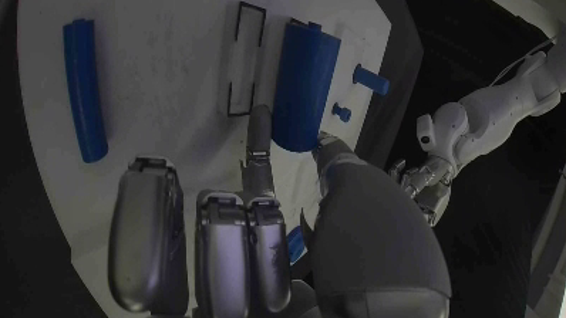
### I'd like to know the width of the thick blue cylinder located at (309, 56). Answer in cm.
The physical width of the thick blue cylinder located at (309, 56) comes out to 3.2 cm.

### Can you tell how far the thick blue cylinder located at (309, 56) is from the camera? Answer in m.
The thick blue cylinder located at (309, 56) is at a depth of 0.103 m.

